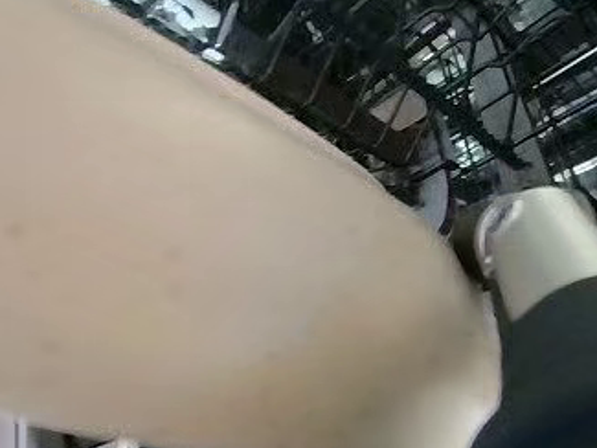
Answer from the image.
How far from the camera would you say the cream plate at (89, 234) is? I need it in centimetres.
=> 6.3 centimetres
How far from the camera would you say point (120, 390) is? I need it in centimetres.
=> 6.9 centimetres
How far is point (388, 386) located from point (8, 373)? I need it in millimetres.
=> 52 millimetres
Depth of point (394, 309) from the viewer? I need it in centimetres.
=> 8.0 centimetres
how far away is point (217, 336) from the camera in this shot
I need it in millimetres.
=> 71 millimetres
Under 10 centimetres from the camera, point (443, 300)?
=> Yes
